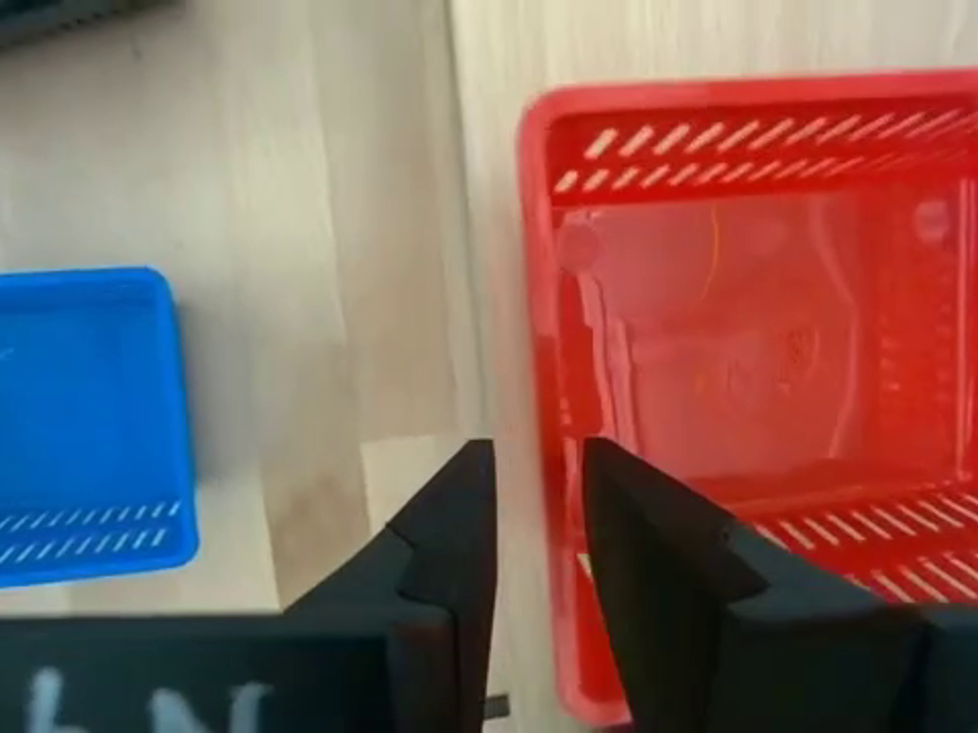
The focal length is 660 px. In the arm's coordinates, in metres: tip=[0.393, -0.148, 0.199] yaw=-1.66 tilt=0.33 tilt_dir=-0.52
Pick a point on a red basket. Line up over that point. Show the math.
Red basket: at (805, 387)
Where the gripper would land: (439, 381)
Offset right in the picture ≈ 0.132 m
Offset up in the picture ≈ 0.004 m
Picture right, in the arm's axes = (cos(yaw), sin(yaw)) = (cos(-1.66), sin(-1.66)) = (-0.089, -0.996)
Picture up, in the arm's axes = (-sin(yaw), cos(yaw)) = (0.996, -0.089)
Move = offset right · picture right + offset up · picture up = 0.132 · (-0.089, -0.996) + 0.004 · (0.996, -0.089) = (-0.008, -0.132) m
New position = tip + move = (0.393, -0.148) + (-0.008, -0.132) = (0.385, -0.280) m
Length of the move = √((-0.008)² + (-0.132)²) = 0.132 m
Lined up to begin with (within 0.02 m)? 0.132 ≥ 0.02, so no
